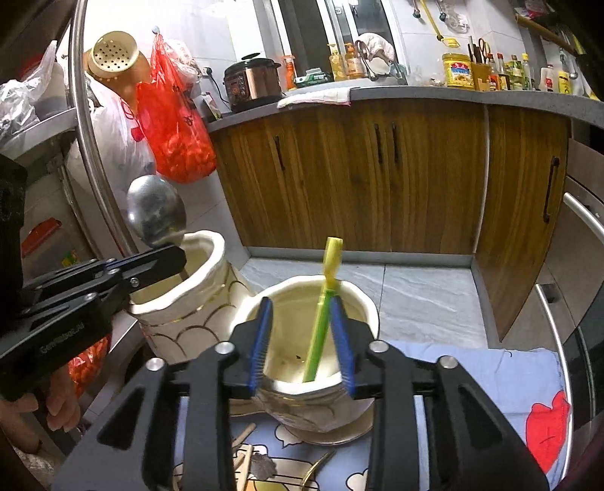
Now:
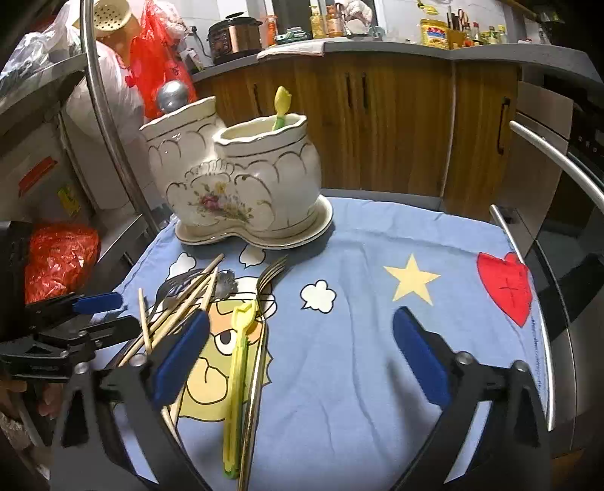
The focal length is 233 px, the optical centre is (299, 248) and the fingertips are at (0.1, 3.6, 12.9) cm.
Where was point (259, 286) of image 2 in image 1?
[302, 478]
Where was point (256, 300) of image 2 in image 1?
[301, 486]
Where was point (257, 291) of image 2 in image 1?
[302, 481]
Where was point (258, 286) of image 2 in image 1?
[302, 479]
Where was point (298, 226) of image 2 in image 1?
[344, 425]
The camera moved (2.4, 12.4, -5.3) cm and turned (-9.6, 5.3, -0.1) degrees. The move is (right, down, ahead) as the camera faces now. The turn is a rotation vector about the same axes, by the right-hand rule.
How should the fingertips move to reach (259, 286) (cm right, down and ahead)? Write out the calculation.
In image 1: (302, 478)
Lens distortion: too large to triangulate
Depth by eye ≈ 19.3 cm
Right of the camera ≈ -3.4 cm
Down from the camera ≈ 3.3 cm
From the fingertips = (right, down, depth) - fingertips = (-3.4, 3.3, 19.3) - (0.1, 3.6, 12.9) = (-3.5, -0.3, 6.4) cm
Between the fingers? no
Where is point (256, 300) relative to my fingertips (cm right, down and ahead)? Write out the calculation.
In image 1: (301, 486)
Lens distortion: too large to triangulate
Depth by eye ≈ 18.3 cm
Right of the camera = (x - centre x) · depth / focal length = (256 - 299) · 18.3 / 233 = -3.4 cm
Down from the camera = (y - centre y) · depth / focal length = (300 - 248) · 18.3 / 233 = 4.1 cm
From the fingertips = (right, down, depth) - fingertips = (-3.4, 4.1, 18.3) - (0.1, 3.6, 12.9) = (-3.5, 0.5, 5.4) cm
Between the fingers? no
